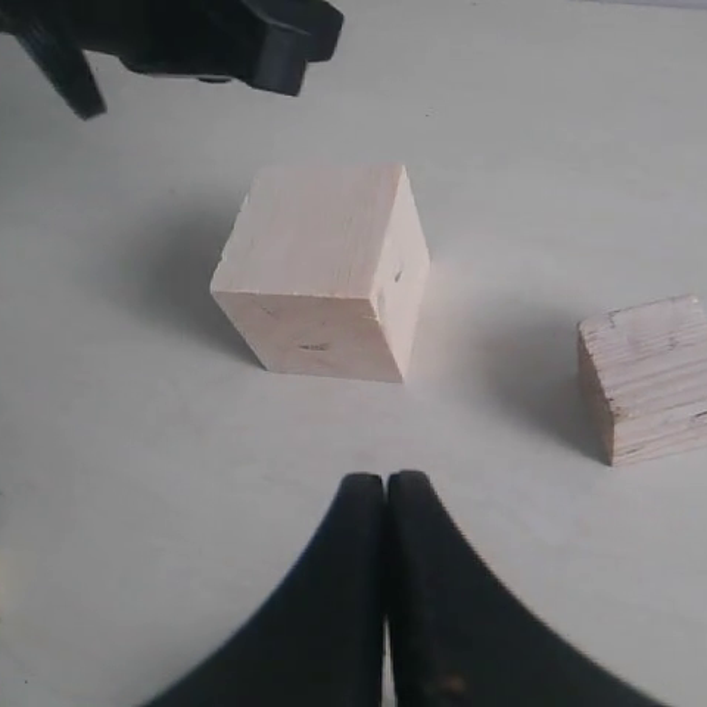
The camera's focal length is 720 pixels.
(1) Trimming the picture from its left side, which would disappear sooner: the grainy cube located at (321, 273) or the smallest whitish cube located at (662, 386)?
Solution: The grainy cube
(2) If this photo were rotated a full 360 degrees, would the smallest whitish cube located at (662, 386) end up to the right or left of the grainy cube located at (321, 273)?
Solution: Right
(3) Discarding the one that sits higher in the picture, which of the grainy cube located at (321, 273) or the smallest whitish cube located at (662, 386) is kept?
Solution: The smallest whitish cube
